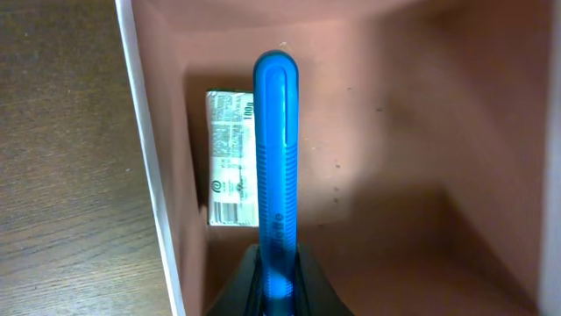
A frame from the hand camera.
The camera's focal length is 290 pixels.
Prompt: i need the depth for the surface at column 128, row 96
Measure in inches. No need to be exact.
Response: The surface at column 128, row 96 is at a depth of 7 in.

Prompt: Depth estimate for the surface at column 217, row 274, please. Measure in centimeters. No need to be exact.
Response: From the viewpoint of this photo, the surface at column 217, row 274 is 21 cm away.

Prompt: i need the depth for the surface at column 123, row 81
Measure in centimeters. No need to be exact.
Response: The distance from the camera to the surface at column 123, row 81 is 19 cm.

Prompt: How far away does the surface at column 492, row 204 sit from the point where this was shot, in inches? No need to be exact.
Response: The surface at column 492, row 204 has a depth from the camera of 7 in.

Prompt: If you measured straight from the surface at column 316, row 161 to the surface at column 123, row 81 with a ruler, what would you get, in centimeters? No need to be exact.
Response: The real-world distance between the surface at column 316, row 161 and the surface at column 123, row 81 is approximately 14 cm.

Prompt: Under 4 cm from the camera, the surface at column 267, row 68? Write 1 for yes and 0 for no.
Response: 0

